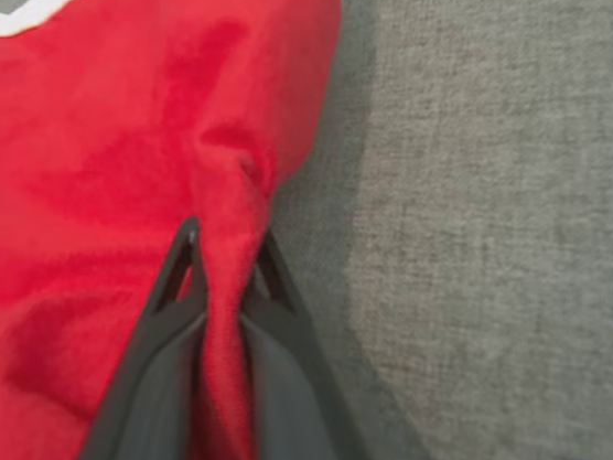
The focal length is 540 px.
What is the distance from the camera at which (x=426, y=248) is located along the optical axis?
4.30 inches

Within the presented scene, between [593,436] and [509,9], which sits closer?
[593,436]

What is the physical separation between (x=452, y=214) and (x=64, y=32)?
128mm

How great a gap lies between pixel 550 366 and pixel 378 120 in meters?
0.056

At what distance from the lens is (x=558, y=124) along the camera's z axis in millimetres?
108

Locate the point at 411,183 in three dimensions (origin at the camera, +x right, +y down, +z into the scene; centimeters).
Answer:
(2.1, -0.9, 11.4)

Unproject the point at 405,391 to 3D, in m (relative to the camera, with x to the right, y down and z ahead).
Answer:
(0.017, 0.028, 0.102)

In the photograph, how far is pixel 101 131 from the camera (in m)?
0.132

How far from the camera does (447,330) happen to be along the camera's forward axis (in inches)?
4.07

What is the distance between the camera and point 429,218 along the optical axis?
111 mm

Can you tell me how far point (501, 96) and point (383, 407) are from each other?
0.063 metres

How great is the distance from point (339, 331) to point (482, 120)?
50 millimetres

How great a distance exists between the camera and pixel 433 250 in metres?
0.108

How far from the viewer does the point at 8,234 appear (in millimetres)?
137

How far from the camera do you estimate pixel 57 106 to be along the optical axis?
0.150m

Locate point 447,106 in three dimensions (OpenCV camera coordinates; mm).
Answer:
(28, -25, 117)

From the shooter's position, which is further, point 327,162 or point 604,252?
point 327,162

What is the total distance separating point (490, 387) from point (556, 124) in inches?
1.93

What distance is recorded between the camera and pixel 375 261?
11.1cm
